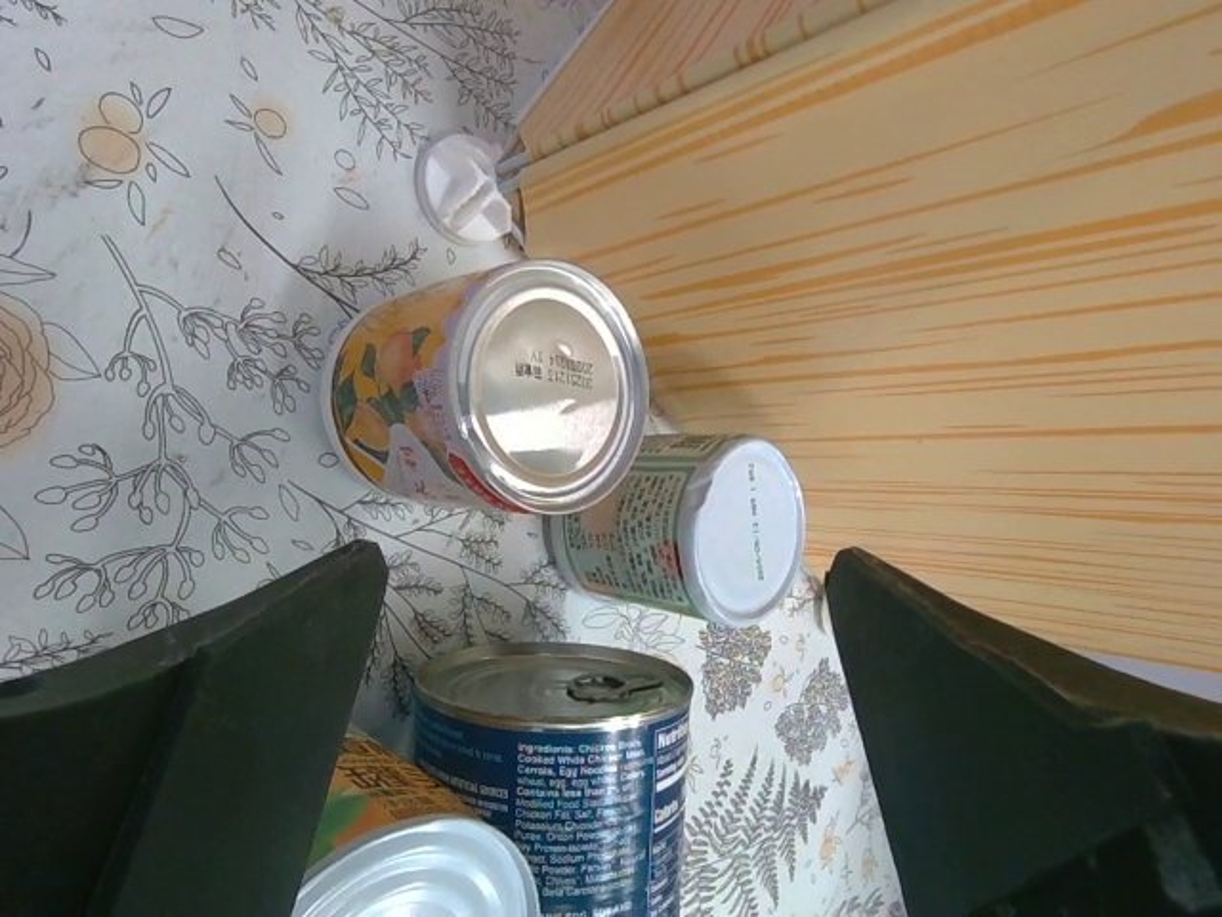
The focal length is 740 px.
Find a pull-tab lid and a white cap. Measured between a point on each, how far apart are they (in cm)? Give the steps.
Pull-tab lid: pixel (510, 686), depth ≈ 21.9 cm
White cap: pixel (464, 205), depth ≈ 23.9 cm
Gap in the image plane ≈ 15.1 cm
Depth gap = 23.9 − 21.9 = 2.0 cm
Total distance = √(gap in the image plane² + depth gap²) = √(15.1² + 2.0²) = 15.2 cm
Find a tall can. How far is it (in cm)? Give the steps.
Pixel: (697, 535)
Edges: (657, 607), (698, 436)
Span in the image = √((698 − 657)² + (607 − 436)²) = 176 px
Physical span ≈ 5.9 cm
Depth = focal length × physical span ÷ span in the image = 740 × 5.9 ÷ 176 = 24.8 cm
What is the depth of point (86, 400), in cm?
18.0
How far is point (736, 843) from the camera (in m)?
0.37
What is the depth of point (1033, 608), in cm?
32.0
